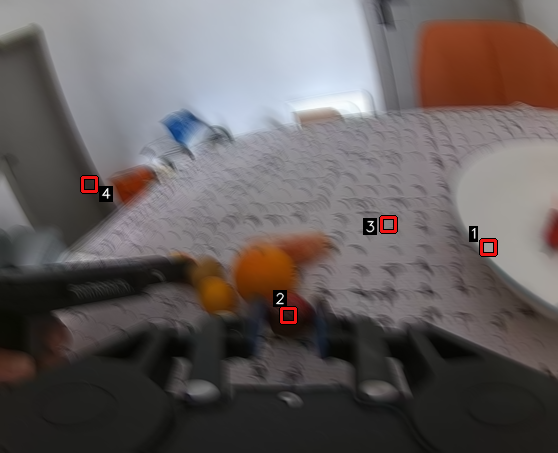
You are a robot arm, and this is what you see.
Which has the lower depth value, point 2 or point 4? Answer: point 2
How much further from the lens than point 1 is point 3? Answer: approximately 0.089 m
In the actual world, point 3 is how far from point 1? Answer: approximately 0.094 m
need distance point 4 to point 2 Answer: approximately 2.828 m
